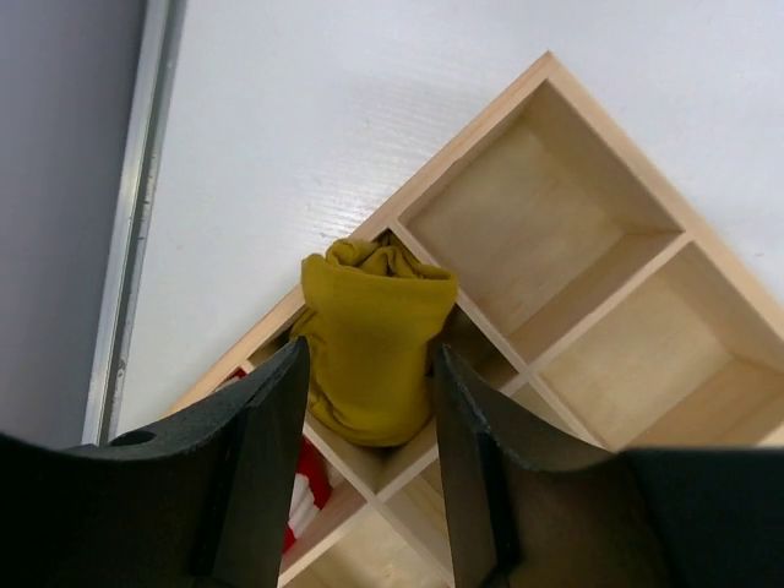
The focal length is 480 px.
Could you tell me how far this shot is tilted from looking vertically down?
6 degrees.
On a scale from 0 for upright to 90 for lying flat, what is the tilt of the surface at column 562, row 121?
1 degree.
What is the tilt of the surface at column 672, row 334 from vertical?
88 degrees.
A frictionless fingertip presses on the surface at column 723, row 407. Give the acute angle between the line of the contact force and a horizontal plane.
6 degrees.
